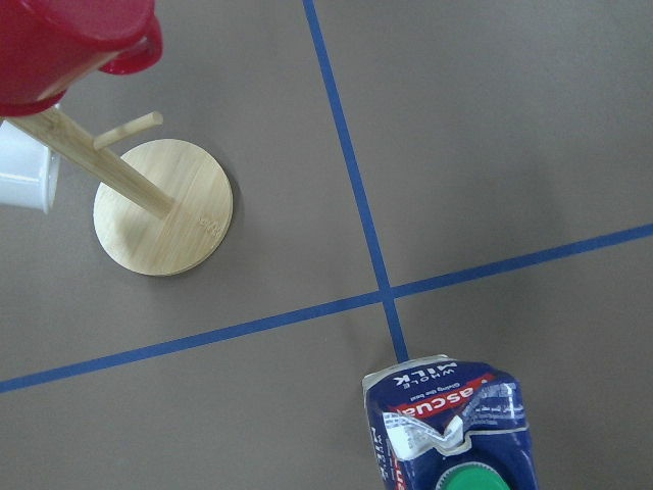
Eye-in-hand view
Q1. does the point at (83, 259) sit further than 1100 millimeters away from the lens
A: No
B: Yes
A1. A

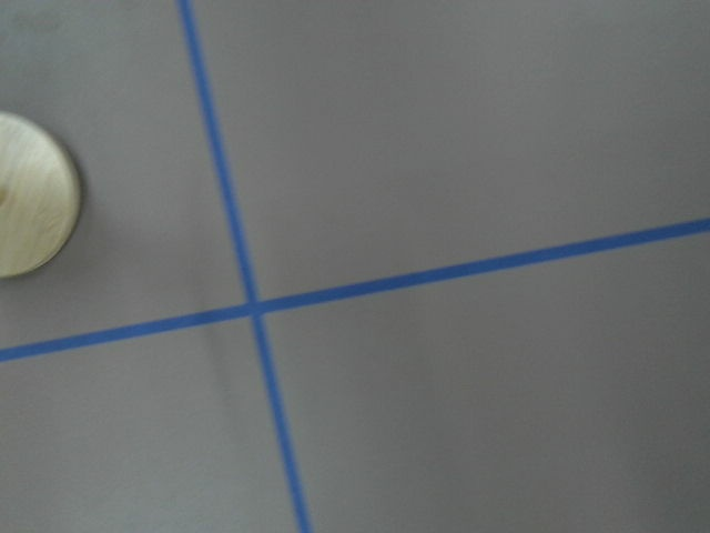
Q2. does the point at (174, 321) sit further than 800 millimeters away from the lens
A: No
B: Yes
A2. A

